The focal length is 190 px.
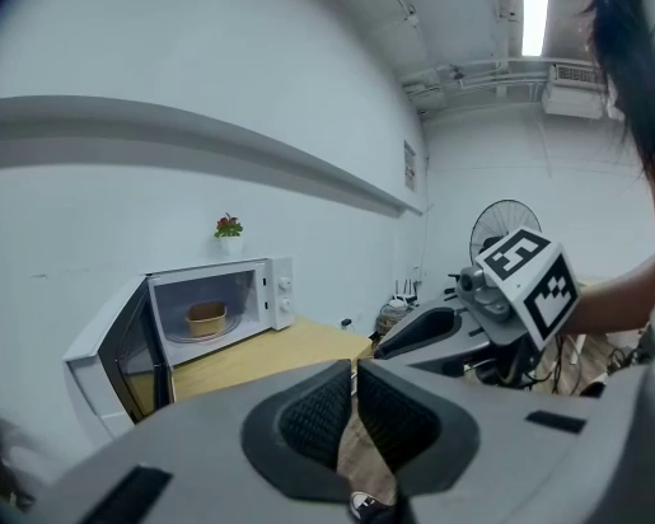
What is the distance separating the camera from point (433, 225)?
259.1 cm

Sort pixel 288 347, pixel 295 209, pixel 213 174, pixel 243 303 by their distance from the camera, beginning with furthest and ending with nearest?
pixel 295 209 > pixel 213 174 > pixel 243 303 > pixel 288 347

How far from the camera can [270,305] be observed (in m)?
0.631

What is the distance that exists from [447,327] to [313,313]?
1.122 m

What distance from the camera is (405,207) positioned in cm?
219.8

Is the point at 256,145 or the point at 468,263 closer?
the point at 256,145

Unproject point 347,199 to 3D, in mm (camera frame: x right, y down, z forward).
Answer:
(151, -487, 1431)

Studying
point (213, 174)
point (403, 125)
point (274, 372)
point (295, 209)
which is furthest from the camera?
point (403, 125)

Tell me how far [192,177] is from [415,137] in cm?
271.3

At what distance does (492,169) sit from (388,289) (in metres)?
2.283

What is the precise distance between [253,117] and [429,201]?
2.702m

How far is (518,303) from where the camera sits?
9.2 cm

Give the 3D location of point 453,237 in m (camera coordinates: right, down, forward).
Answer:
(1.805, -0.364, 2.409)

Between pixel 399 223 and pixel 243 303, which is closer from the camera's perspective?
pixel 243 303

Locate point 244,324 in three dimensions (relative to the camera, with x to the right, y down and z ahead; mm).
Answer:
(-271, 203, 593)

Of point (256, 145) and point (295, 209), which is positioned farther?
point (295, 209)

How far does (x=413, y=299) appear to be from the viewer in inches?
85.04

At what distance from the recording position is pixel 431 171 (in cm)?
253.9

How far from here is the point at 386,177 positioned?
1574 millimetres

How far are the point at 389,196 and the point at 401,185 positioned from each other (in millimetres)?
299

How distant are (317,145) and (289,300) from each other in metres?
0.818

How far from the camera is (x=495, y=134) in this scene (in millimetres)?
1838

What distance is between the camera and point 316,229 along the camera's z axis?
1207 mm
